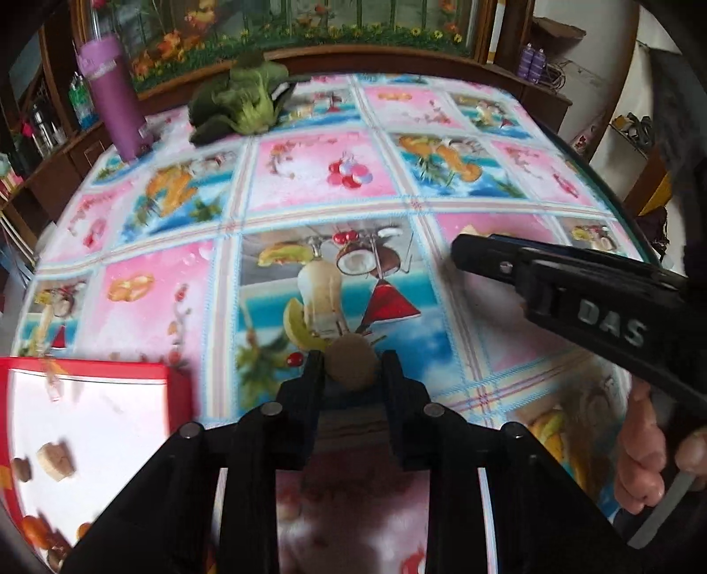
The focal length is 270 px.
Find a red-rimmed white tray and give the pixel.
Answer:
[89, 369]

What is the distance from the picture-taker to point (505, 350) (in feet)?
0.47

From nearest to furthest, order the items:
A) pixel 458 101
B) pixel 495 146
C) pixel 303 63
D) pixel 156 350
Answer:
1. pixel 156 350
2. pixel 495 146
3. pixel 458 101
4. pixel 303 63

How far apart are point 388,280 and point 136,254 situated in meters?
0.21

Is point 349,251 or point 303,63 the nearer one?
point 349,251

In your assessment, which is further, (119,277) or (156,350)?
(119,277)

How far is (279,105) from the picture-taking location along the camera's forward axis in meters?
0.28

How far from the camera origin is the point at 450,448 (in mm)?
60

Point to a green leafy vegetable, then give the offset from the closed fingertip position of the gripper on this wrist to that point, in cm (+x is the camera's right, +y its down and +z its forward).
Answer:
[239,104], offset (-12.1, -23.8, 9.6)

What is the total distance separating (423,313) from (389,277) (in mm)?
31

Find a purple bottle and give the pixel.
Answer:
(115, 97)

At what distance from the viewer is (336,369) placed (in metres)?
0.11

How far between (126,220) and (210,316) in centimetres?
17.4

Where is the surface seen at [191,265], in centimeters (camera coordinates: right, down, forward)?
(-11.5, -1.9, 17.2)

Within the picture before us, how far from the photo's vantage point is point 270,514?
0.04 metres

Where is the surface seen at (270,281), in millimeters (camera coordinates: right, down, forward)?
(-51, -6, 166)

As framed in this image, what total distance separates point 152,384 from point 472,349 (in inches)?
7.55

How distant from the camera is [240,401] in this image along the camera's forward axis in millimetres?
128

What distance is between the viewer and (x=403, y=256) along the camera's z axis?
178 mm

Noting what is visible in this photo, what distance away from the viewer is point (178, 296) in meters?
0.16
